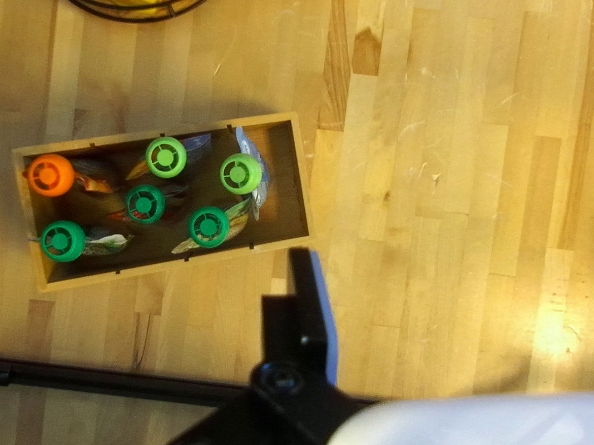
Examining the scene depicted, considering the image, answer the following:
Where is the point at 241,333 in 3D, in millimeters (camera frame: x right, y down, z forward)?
(-60, 119, 620)

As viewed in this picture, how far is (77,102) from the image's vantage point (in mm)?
595

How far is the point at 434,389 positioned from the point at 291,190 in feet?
0.863

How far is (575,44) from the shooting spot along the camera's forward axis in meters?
0.636

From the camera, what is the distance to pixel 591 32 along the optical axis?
637 mm

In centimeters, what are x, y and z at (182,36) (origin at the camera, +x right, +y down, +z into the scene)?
(-12.0, -19.4, 60.1)

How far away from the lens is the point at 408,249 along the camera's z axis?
631 millimetres

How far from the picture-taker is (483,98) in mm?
630

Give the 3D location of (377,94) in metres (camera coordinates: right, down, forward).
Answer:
(0.083, -0.133, 0.621)

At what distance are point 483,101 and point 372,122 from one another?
117 millimetres

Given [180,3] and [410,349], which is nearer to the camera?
[180,3]

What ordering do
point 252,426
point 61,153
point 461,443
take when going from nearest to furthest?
point 461,443
point 252,426
point 61,153

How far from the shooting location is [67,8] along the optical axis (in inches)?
23.22

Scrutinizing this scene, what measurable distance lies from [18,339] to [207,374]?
0.679 feet

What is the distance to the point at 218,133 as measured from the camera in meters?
0.546

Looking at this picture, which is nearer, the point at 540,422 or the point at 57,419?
the point at 540,422

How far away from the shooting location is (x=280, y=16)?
0.609 m

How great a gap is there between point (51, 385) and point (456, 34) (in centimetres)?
55.9

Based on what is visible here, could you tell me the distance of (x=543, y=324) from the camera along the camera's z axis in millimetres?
646

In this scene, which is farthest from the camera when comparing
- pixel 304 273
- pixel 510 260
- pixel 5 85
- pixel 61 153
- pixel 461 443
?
pixel 510 260

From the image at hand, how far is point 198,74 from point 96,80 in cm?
10.8

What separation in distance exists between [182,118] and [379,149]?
0.685 ft

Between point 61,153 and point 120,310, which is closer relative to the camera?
point 61,153
